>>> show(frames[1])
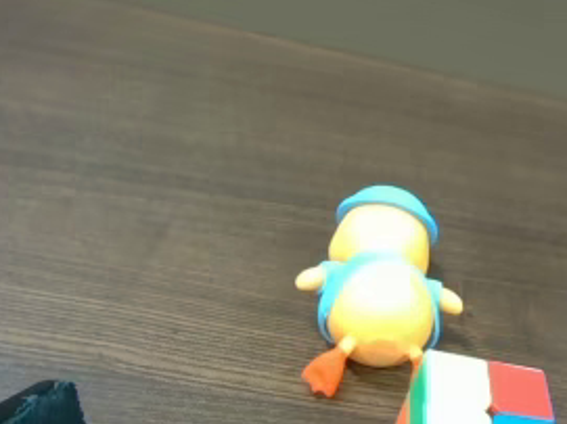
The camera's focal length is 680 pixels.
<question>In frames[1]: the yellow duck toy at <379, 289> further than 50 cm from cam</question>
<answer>no</answer>
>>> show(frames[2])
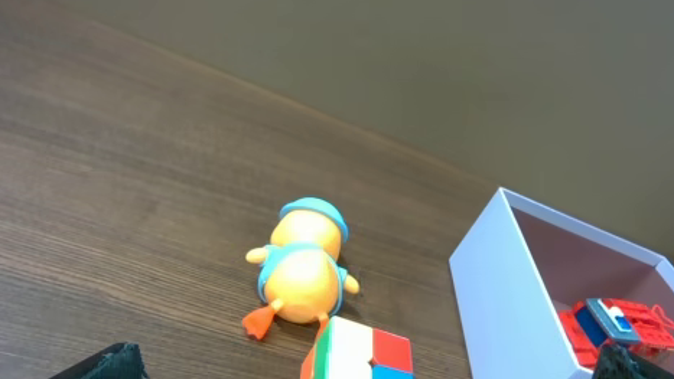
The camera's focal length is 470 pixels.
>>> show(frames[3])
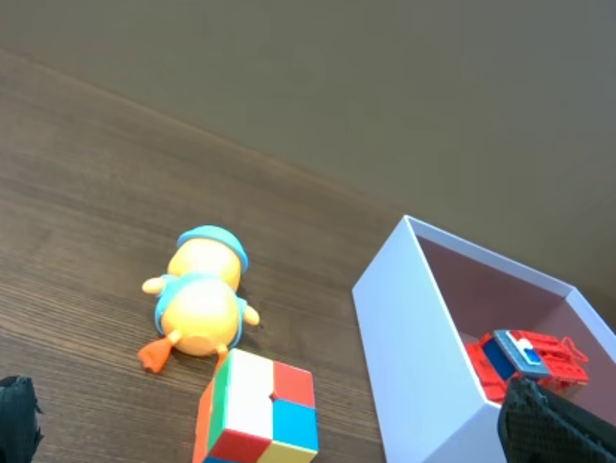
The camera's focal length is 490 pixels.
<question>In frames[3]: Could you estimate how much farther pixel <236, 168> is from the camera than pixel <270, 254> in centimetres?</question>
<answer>10.7 cm</answer>
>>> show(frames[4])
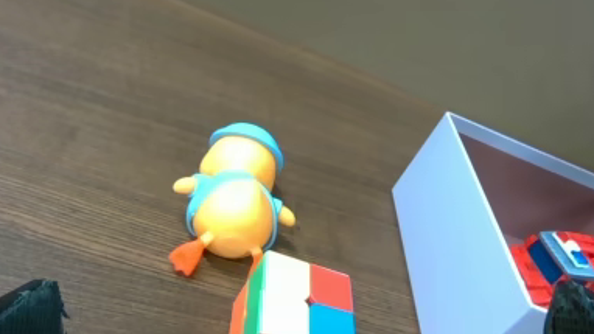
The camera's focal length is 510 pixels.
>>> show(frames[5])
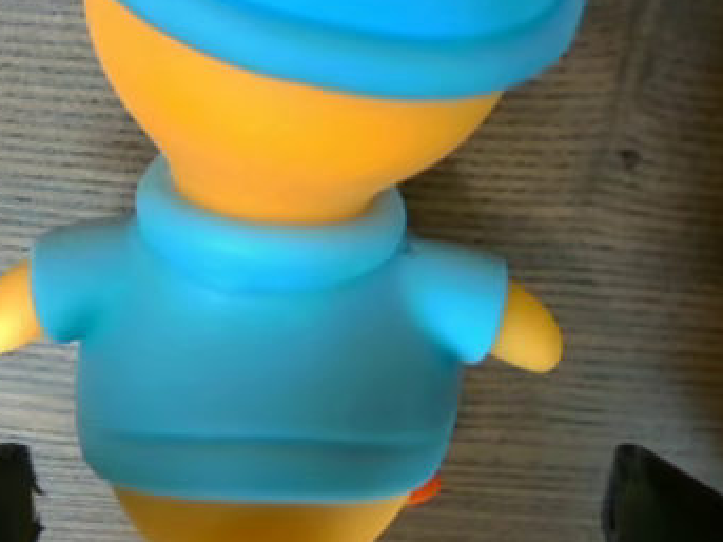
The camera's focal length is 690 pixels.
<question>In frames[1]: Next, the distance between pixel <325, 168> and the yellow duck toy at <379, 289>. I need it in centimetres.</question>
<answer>16.1 cm</answer>
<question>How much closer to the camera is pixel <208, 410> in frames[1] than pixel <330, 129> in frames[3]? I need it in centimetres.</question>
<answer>31.9 cm</answer>
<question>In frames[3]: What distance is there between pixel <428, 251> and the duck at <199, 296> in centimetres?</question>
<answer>22.2 cm</answer>
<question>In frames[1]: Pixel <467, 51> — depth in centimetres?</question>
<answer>58.4 cm</answer>
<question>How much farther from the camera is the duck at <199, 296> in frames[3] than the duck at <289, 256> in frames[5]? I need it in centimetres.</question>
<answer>21.4 cm</answer>
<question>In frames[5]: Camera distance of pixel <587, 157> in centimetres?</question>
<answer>11.1 cm</answer>
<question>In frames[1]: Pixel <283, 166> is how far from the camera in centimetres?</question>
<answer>44.0 cm</answer>
